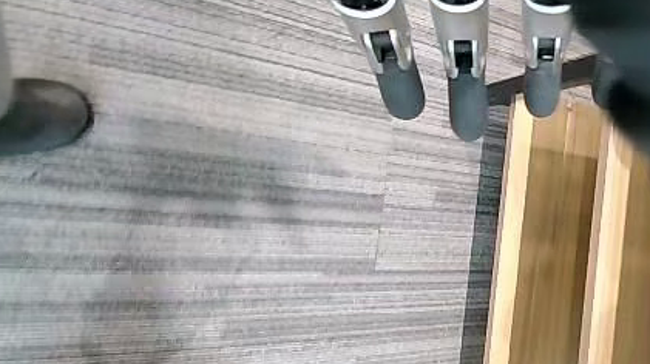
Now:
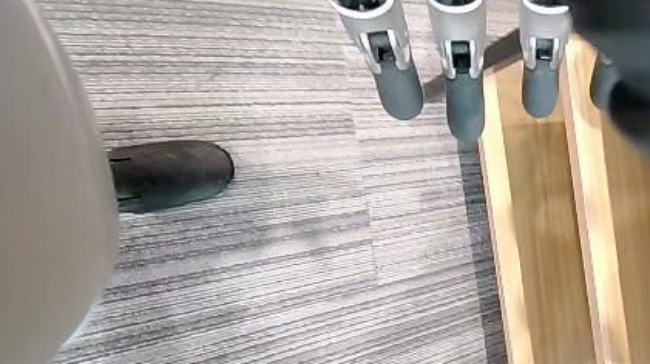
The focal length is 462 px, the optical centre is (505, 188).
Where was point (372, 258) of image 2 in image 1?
[376, 242]
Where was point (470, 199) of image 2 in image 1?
[481, 209]
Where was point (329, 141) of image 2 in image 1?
[366, 121]
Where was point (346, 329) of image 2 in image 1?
[333, 305]
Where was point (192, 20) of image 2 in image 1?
out of view
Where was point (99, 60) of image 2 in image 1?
out of view
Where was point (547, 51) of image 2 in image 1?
on the gripper
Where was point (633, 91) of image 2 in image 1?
on the gripper
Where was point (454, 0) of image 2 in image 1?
on the gripper
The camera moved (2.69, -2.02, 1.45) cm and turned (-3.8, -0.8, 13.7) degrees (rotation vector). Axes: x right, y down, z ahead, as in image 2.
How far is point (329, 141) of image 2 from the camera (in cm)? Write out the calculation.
Same point in image 1: (366, 121)
Lens distortion: small
Corrected for the turn = (366, 121) rotated by (3.8, 0.8, -13.7) degrees = (356, 124)
Shift in x = 356 − 329 = 27 px
Pixels from centre = 356 − 505 = -149 px
Depth = (focal length × move right − pixels from centre × move ahead) ÷ shift = (462 × 2.69 − (-149) × 1.45) ÷ 27 = (1242.78 − (-216.05)) ÷ 27 = 1458.83 ÷ 27 = 54.0 cm
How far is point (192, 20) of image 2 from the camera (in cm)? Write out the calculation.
Same point in image 1: out of view, so can't triangulate
Estimated depth ≈ 48.0 cm
